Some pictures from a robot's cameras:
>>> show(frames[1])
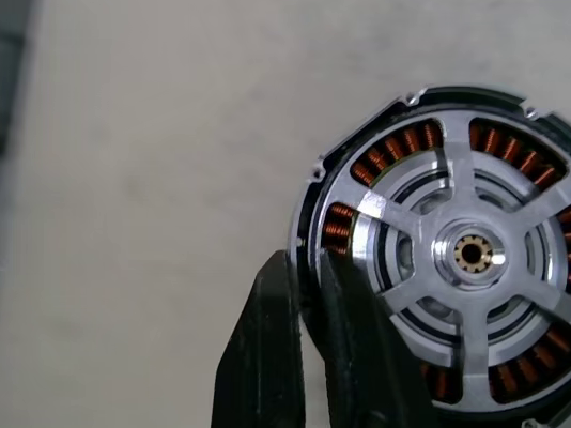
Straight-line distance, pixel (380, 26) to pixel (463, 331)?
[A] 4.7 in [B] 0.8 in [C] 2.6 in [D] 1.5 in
A

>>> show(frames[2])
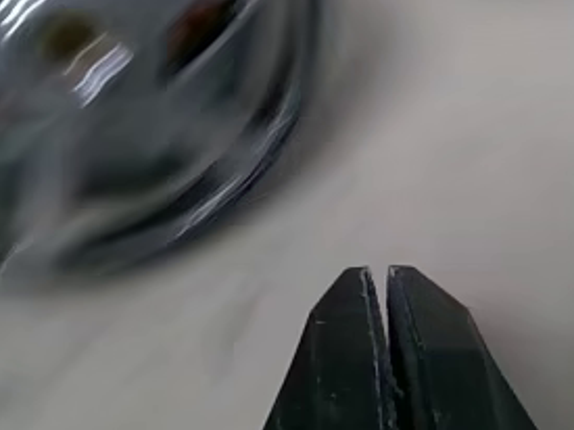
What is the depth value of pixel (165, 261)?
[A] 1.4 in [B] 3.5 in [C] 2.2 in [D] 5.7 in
D

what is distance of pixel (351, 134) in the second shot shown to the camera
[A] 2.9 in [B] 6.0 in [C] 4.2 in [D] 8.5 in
B

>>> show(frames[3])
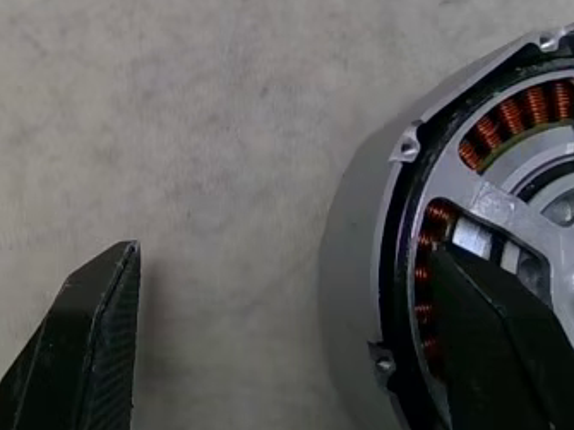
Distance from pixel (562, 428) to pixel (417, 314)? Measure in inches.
1.4 in

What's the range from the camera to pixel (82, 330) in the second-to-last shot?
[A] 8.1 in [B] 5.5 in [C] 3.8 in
B

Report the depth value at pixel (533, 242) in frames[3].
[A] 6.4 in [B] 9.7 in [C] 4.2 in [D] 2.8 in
C

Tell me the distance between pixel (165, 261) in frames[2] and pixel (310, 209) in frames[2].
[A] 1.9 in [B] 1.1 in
B

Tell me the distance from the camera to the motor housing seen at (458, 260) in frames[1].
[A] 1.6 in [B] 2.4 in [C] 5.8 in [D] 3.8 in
D

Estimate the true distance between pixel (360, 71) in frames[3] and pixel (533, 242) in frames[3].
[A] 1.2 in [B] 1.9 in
B

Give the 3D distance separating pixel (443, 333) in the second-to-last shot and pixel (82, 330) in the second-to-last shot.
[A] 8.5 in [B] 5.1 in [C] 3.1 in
C

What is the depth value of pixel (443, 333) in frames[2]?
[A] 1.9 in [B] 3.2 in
B

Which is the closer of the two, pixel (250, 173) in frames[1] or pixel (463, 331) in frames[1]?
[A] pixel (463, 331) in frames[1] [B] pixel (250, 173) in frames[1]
A

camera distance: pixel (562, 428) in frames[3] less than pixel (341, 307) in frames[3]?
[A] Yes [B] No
A

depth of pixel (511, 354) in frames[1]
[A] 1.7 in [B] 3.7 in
B

